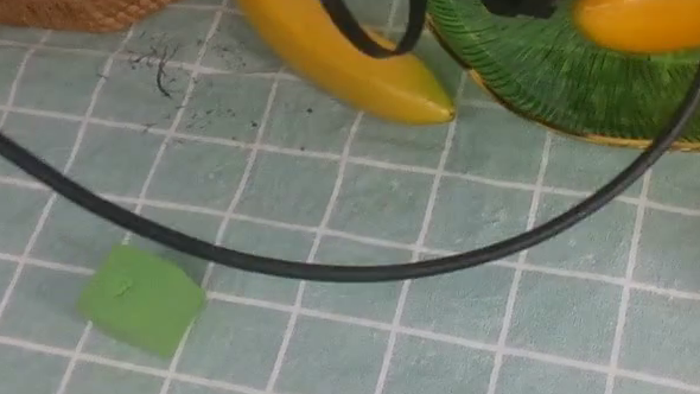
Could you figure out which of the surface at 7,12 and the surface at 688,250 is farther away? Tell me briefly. The surface at 7,12 is further away.
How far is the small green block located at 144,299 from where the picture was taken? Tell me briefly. About 0.480 m.
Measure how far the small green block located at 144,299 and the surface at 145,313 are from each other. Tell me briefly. It's about 0.006 m.
